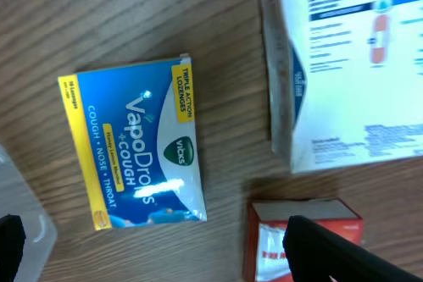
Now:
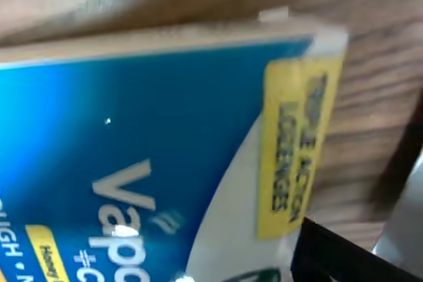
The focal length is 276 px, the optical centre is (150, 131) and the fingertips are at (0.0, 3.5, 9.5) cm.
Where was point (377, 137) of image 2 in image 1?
[256, 96]
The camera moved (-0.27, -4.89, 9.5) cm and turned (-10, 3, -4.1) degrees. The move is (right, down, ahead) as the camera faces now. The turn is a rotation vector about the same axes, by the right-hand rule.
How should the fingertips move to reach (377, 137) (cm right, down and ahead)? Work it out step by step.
In image 1: (256, 96)
Lens distortion: small
With the camera's turn undone = (256, 96) rotated by (10, -3, 4.1) degrees = (247, 54)
Shift in x = 247 − 377 = -130 px
Pixels from centre = 247 − 150 = 97 px
Depth = (focal length × move right − pixels from centre × move ahead) / shift = (276 × (-0.27) − 97 × 9.5) / (-130) = (-74.52 − 921.5) / (-130) = -996.02 / (-130) = 7.7 cm
Right of the camera = (x − centre x) × depth / focal length = (377 − 150) × 7.7 / 276 = 6.3 cm
Down from the camera = (y − centre y) × depth / focal length = (137 − 131) × 7.7 / 276 = 0.2 cm
Offset = (right, down, depth) − fingertips = (6.3, 0.2, 7.7) − (0.0, 3.5, 9.5) = (6.3, -3.3, -1.8) cm
Between the fingers? no
